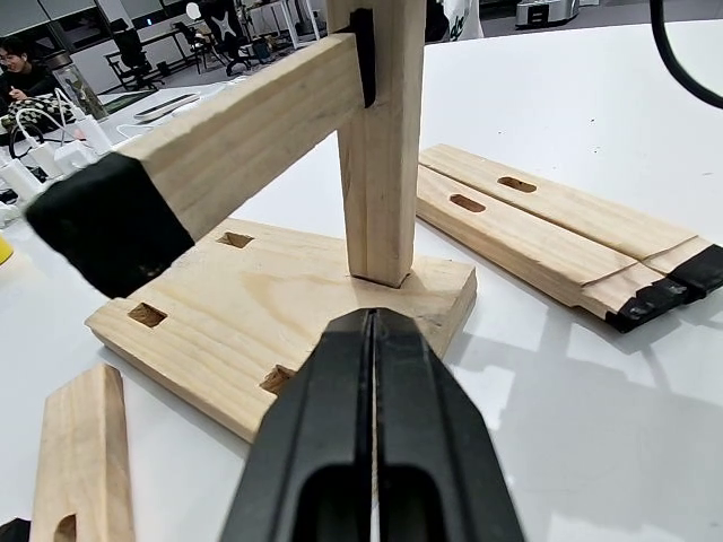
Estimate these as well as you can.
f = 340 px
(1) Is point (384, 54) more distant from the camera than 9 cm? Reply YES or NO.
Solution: YES
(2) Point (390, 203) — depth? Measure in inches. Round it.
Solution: 6 in
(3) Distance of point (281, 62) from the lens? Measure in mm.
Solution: 108 mm
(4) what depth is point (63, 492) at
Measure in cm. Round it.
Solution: 15 cm
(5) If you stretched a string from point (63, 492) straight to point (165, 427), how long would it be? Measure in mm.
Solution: 48 mm
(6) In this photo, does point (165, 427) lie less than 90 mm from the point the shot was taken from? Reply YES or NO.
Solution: NO
